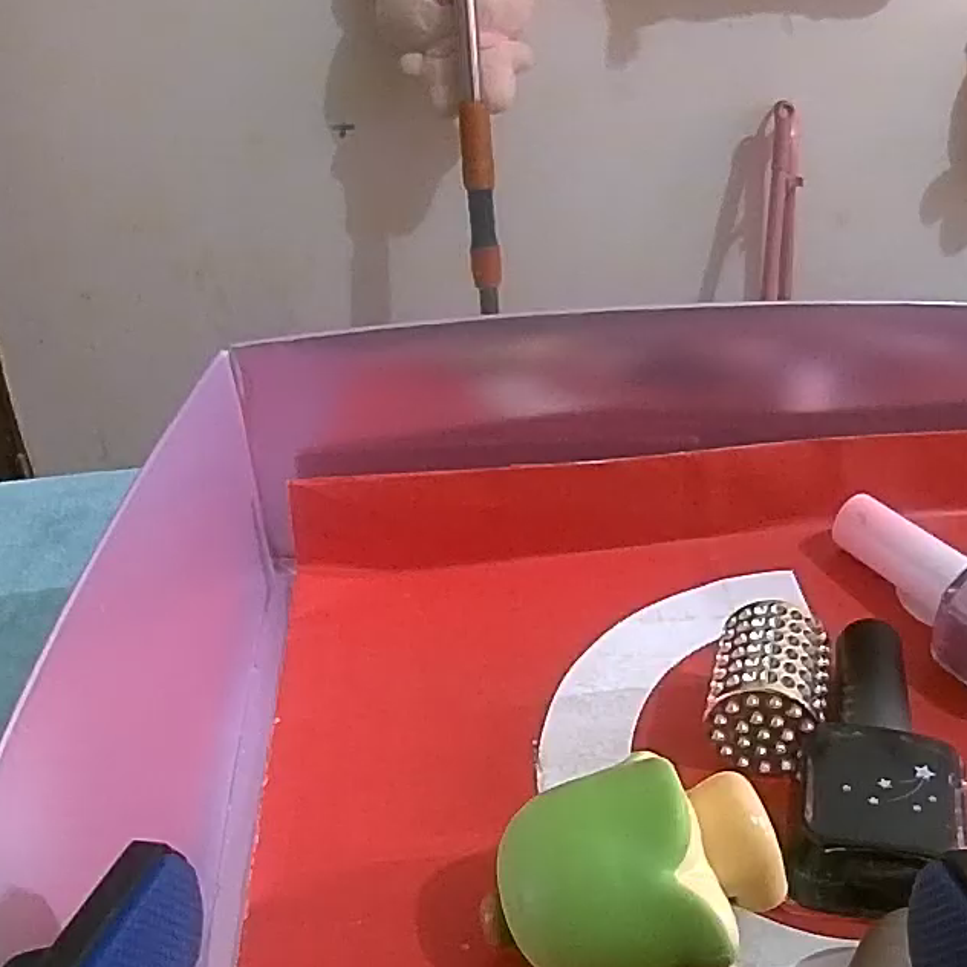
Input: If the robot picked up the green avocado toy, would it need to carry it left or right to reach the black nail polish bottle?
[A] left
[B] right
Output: B
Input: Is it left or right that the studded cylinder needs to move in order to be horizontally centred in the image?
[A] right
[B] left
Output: B
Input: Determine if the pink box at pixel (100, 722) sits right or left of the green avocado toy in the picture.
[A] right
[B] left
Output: B
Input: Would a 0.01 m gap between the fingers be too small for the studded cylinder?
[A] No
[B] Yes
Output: B
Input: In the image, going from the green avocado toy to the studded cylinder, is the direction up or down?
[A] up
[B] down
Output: A
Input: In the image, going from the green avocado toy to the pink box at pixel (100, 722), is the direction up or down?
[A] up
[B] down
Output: A
